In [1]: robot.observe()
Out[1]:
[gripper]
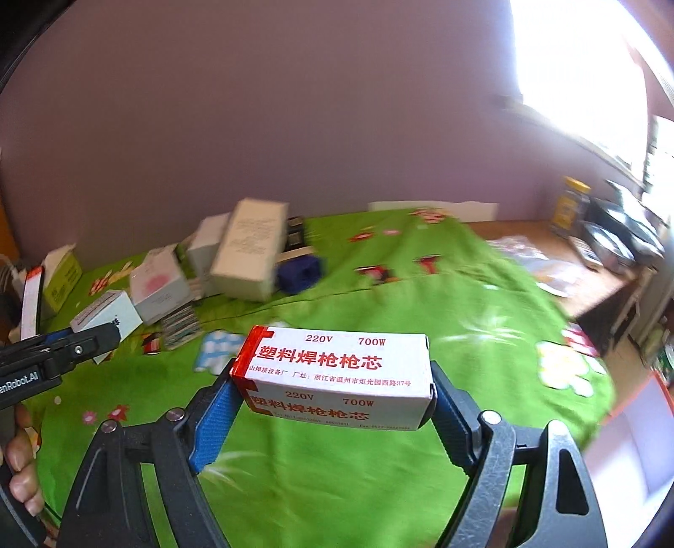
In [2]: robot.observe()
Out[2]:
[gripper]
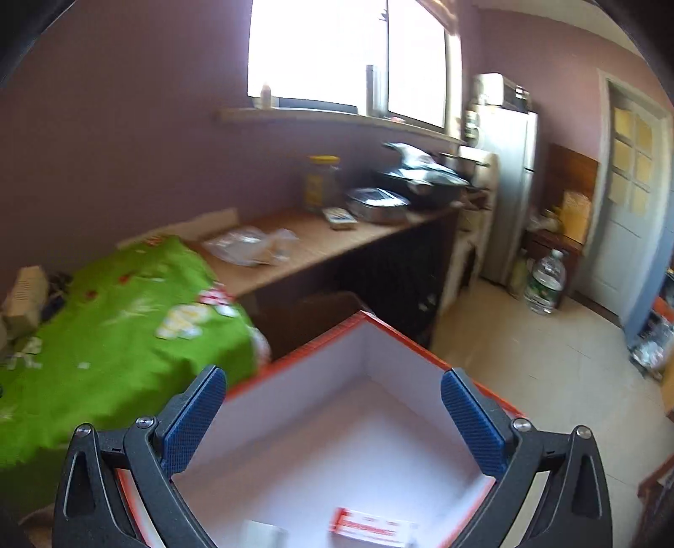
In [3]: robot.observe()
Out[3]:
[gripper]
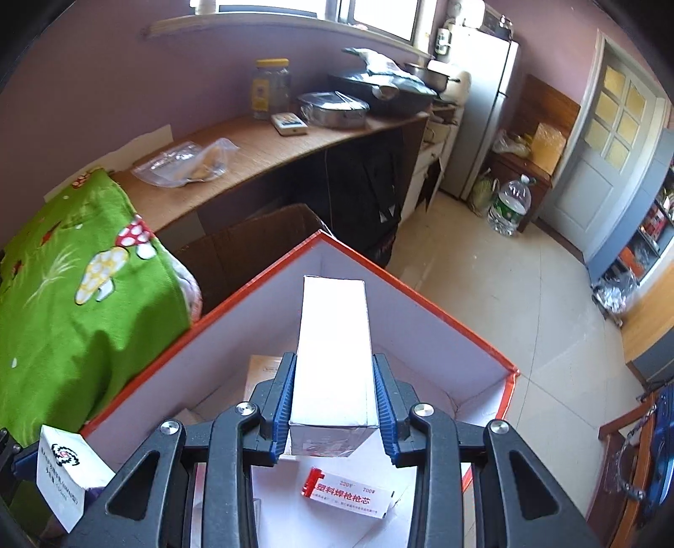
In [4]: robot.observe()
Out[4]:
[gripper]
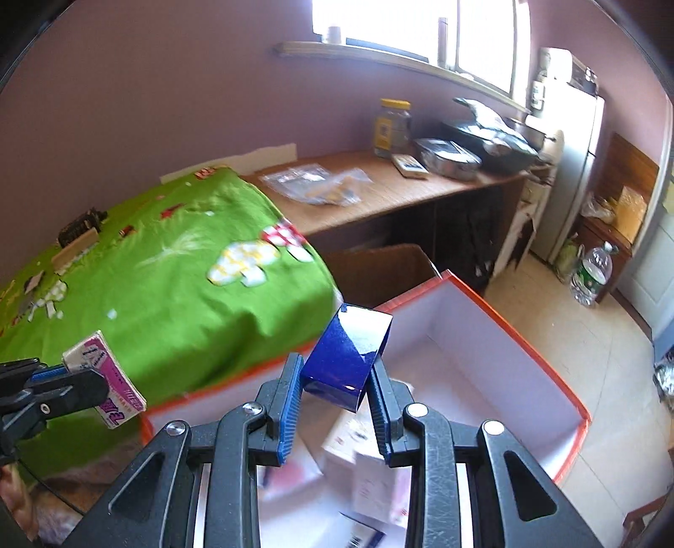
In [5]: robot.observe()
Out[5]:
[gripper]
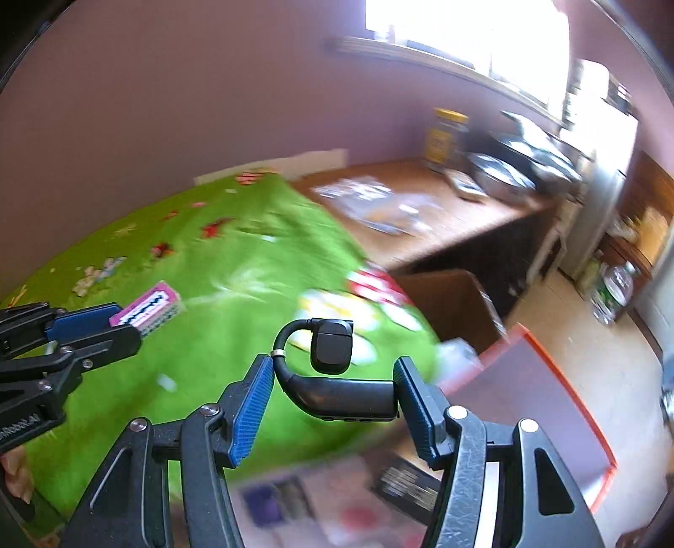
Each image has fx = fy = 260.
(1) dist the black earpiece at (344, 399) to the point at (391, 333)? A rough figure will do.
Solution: 8 cm
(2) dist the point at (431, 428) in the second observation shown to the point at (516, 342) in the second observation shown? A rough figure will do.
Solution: 122 cm
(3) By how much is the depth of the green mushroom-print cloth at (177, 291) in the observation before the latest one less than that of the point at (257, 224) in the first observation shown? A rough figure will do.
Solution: 5 cm
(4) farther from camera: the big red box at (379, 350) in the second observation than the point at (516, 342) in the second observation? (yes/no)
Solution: No
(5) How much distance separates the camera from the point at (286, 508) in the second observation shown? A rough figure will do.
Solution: 20 cm
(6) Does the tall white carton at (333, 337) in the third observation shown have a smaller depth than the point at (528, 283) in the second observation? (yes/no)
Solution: Yes
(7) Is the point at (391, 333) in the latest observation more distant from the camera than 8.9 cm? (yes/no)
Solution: Yes
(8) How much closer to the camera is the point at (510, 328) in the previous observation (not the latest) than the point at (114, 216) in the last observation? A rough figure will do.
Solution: 11 cm
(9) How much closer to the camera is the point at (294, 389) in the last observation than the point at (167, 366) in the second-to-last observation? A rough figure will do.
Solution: 4 cm
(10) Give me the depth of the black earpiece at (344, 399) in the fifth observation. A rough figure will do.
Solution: 10 cm
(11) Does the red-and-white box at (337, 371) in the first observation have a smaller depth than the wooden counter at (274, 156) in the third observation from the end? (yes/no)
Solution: Yes
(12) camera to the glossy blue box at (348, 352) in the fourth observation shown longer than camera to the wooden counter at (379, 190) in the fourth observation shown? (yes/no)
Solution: No
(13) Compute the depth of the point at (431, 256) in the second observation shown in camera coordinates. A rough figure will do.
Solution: 89 cm
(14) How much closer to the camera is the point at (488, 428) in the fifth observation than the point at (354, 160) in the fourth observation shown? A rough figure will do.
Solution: 48 cm
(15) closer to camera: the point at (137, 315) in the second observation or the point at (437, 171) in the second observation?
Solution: The point at (137, 315) in the second observation
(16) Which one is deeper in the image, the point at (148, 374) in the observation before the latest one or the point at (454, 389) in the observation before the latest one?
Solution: The point at (454, 389) in the observation before the latest one
